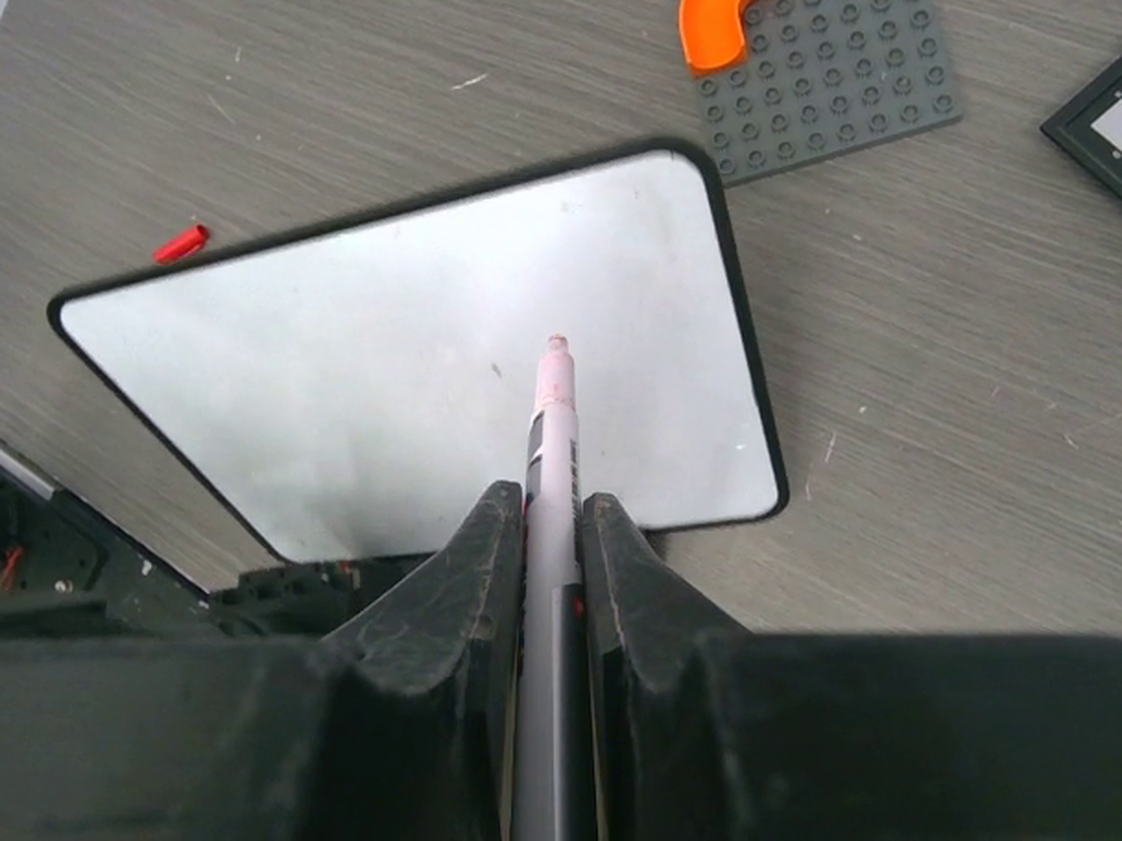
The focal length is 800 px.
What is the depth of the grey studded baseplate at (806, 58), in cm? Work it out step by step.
True span ≈ 12.8 cm
Edges: (695, 90), (938, 21)
Span in pixels = √((938 − 695)² + (90 − 21)²) = 253 px
Depth = focal length × true span ÷ span in pixels = 800 × 12.8 ÷ 253 = 40.5 cm
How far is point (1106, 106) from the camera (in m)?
0.370
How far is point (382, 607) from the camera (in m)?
0.090
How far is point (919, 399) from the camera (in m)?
0.403
